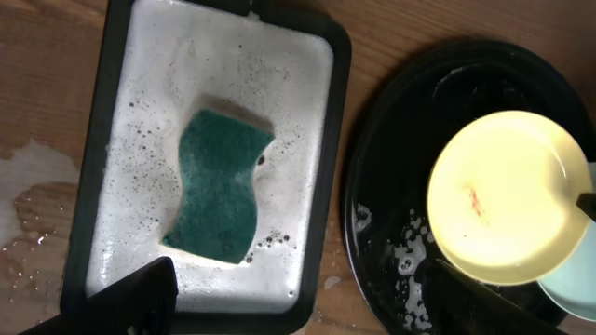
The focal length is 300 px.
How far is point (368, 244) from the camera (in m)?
0.305
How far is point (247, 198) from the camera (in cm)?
25.5
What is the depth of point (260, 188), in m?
0.269
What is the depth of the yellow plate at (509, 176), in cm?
32.1
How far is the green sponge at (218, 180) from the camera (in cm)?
24.2
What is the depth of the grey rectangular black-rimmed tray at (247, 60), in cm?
24.8
